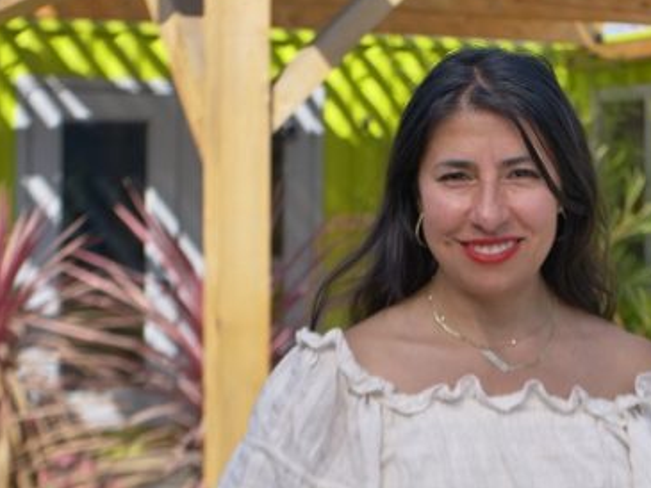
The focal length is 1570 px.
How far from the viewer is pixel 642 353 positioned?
5.76 feet

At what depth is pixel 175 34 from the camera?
451 cm

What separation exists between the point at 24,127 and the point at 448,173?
23.7 feet

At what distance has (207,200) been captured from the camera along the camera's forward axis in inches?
173

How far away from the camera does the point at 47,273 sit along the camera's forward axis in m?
6.27

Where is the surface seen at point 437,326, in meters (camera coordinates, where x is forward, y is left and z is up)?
(1.68, -0.12, -0.09)

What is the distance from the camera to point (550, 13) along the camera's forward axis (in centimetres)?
837

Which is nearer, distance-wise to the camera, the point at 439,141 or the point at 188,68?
the point at 439,141

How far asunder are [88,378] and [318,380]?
509 cm

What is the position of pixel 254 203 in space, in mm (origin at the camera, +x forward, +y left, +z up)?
(4275, 190, 108)

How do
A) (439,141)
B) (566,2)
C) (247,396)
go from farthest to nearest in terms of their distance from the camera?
(566,2) → (247,396) → (439,141)

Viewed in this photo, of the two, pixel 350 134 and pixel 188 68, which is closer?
pixel 188 68

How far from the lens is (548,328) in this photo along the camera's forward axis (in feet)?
5.71

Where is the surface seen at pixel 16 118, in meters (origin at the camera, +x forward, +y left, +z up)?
(8.61, 1.64, 0.67)

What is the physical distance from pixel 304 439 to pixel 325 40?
2922 millimetres

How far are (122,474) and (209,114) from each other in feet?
4.13

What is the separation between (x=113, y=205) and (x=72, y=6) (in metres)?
1.38

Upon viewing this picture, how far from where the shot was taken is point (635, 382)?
1.71 m

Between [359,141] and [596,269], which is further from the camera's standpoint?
[359,141]

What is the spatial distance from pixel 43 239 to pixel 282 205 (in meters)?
1.50

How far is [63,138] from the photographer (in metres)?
8.75

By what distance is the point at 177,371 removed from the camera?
5011mm

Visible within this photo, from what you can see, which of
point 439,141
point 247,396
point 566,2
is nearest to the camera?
point 439,141
